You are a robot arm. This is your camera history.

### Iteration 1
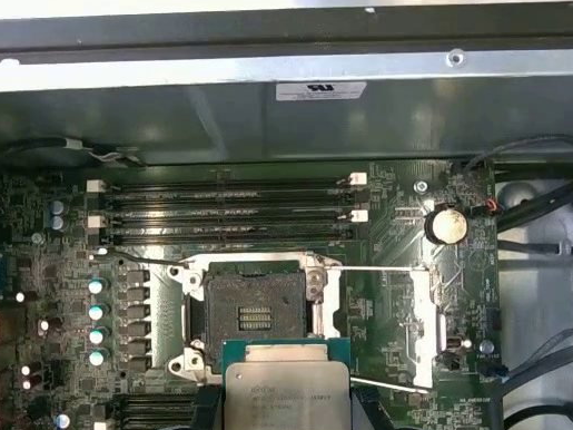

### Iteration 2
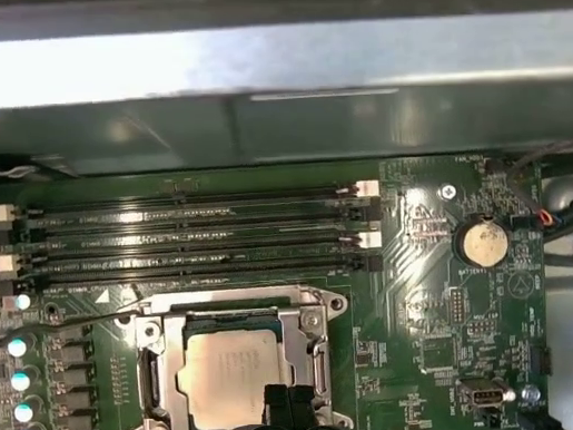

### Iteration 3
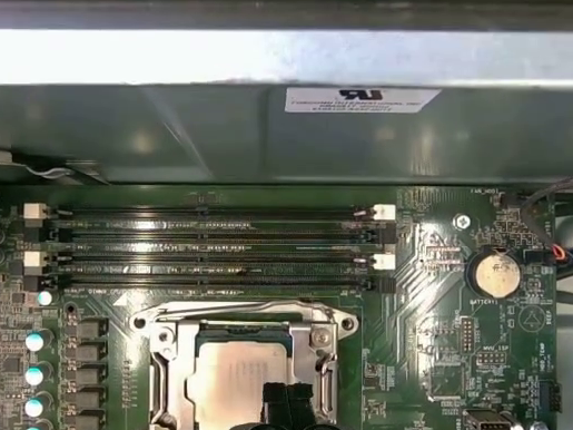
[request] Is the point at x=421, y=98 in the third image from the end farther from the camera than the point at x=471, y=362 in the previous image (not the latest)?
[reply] nope

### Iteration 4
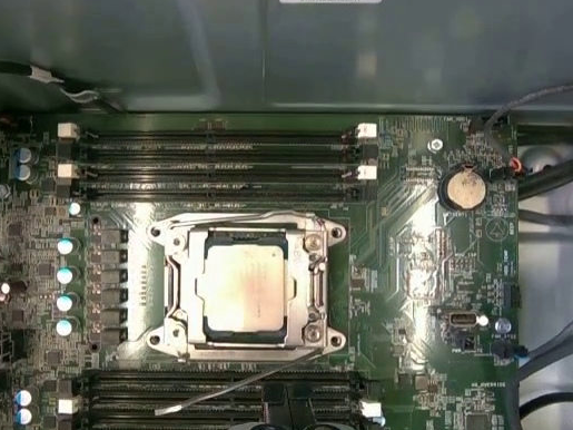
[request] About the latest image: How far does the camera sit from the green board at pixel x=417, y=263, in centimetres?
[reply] 23.4 cm
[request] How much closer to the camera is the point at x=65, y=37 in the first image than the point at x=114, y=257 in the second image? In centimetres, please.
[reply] 7.5 cm
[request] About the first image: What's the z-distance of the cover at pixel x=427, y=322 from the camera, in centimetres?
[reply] 21.5 cm
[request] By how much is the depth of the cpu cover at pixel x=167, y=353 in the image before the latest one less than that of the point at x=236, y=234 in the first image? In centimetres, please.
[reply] 6.5 cm
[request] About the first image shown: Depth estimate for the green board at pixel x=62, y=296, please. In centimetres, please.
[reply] 25.2 cm
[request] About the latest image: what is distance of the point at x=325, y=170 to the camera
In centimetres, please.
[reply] 23.2 cm
